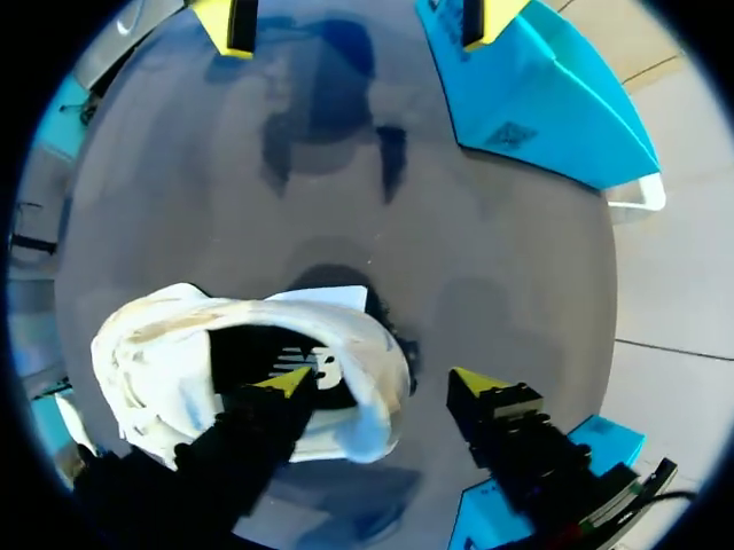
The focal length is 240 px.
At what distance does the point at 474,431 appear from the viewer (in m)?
0.073

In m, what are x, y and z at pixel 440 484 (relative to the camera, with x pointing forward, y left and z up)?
(0.205, -0.068, -0.240)

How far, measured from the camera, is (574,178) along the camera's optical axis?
9.50 inches

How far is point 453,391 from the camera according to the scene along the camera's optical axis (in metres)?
0.098

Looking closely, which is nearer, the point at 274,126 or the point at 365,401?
the point at 365,401

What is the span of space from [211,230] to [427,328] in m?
0.204

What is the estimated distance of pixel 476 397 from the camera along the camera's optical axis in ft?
0.249

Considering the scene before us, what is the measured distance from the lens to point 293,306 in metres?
0.106

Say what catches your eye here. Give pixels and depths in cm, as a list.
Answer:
- insole (323, 369): 14.4 cm

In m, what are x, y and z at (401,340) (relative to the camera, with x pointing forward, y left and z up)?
(0.196, -0.015, -0.049)

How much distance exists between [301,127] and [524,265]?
0.849 ft

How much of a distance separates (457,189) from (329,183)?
115 mm

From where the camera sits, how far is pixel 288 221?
178 millimetres

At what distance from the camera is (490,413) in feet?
0.216

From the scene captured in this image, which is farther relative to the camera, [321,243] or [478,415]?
[321,243]

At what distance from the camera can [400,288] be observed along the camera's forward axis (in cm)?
19.6

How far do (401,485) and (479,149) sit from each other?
0.371 metres
